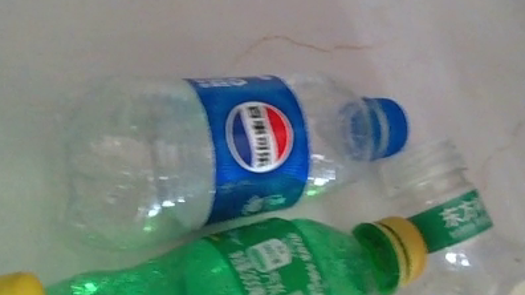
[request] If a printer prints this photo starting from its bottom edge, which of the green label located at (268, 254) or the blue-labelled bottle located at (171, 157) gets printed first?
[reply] the green label
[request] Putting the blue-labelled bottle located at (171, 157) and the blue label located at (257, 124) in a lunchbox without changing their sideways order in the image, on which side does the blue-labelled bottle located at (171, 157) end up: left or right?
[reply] left
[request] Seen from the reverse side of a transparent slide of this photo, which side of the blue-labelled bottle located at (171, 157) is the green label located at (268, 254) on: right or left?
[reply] left
